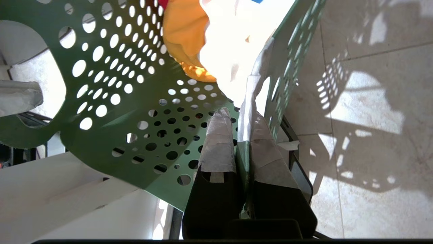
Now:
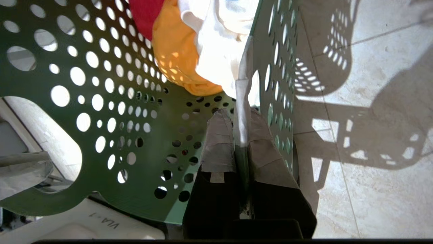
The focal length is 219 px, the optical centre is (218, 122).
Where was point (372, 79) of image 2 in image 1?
[373, 89]
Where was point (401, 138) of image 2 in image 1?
[393, 147]
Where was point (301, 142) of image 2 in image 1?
[301, 145]
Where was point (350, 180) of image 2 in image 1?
[343, 187]
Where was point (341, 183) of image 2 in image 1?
[334, 189]
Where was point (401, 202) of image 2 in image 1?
[388, 213]
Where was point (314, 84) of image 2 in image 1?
[322, 89]
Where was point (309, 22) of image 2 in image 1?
[325, 34]
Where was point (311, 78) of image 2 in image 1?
[320, 83]
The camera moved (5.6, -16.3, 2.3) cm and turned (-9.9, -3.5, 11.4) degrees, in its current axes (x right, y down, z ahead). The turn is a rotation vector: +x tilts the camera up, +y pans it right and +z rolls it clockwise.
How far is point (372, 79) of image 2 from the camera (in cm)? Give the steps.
In image 1: (373, 89)
Lens distortion: small
Corrected for the turn = (373, 89) rotated by (9.9, 3.5, -11.4) degrees = (389, 11)
Shift in y = 11 - 79 = -68 px
Pixels from centre = 11 - 122 = -111 px
Depth = (focal length * move down - pixels from centre * move ahead) / shift = (219 * (-16.3) - (-111) * 2.3) / (-68) = (-3569.7 - (-255.3)) / (-68) = -3314.4 / (-68) = 48.7 cm
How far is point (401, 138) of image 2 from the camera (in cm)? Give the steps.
In image 1: (393, 147)
Lens distortion: small
Corrected for the turn = (393, 147) rotated by (9.9, 3.5, -11.4) degrees = (416, 71)
Shift in y = 71 - 138 = -67 px
Pixels from centre = 71 - 122 = -51 px
Depth = (focal length * move down - pixels from centre * move ahead) / shift = (219 * (-16.3) - (-51) * 2.3) / (-67) = (-3569.7 - (-117.3)) / (-67) = -3452.4 / (-67) = 51.5 cm
